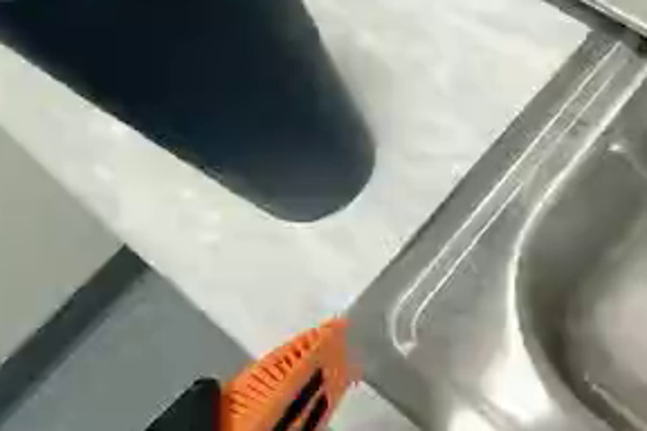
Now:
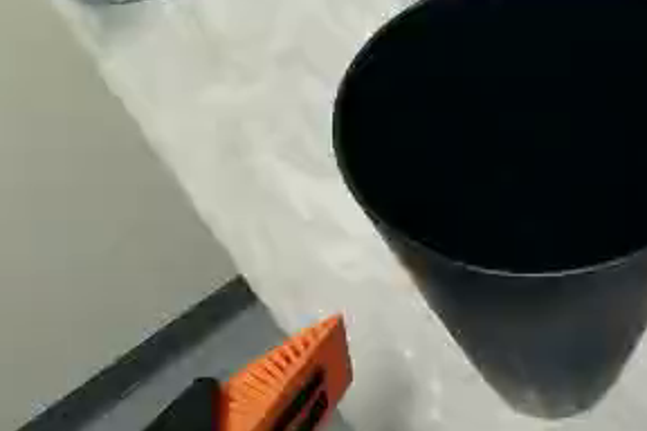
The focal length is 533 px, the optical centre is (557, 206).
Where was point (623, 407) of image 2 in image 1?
[373, 202]
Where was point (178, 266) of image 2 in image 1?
[75, 221]
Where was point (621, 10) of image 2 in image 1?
out of view
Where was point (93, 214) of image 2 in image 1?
out of view
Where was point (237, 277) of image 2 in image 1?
hidden
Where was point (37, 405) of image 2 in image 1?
out of view
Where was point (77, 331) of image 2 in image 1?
out of view
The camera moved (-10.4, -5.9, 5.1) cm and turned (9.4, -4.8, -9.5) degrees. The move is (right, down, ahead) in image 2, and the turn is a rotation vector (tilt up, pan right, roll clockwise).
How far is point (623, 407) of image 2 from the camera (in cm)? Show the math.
In image 1: (373, 202)
Lens distortion: small
With the camera's turn undone = (373, 202) rotated by (-9.4, 4.8, 9.5) degrees = (416, 262)
Shift in x = 416 - 623 = -207 px
Pixels from centre = 416 - 557 = -141 px
Depth = (focal length * move right - pixels from centre * move ahead) / shift = (533 * (-10.4) - (-141) * 5.1) / (-207) = (-5543.2 - (-719.1)) / (-207) = -4824.1 / (-207) = 23.3 cm
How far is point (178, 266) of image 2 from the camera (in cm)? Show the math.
In image 1: (75, 221)
Lens distortion: too large to triangulate
Depth by eye ~ 94.6 cm
